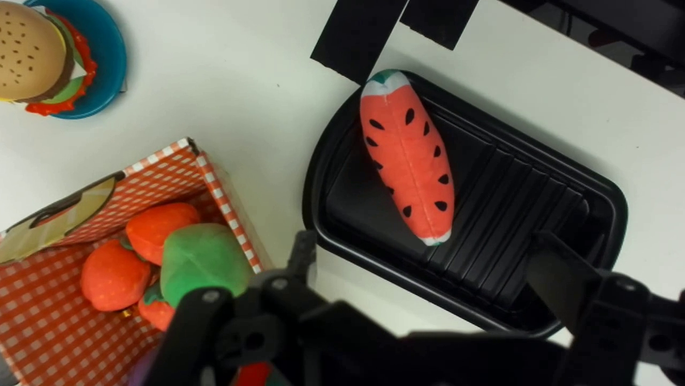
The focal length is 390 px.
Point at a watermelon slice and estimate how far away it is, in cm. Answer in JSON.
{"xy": [409, 161], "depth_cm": 27.9}
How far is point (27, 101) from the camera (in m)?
0.286
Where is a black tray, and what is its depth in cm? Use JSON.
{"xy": [498, 199], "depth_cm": 33.2}
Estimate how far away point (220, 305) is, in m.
0.104
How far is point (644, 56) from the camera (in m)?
0.351
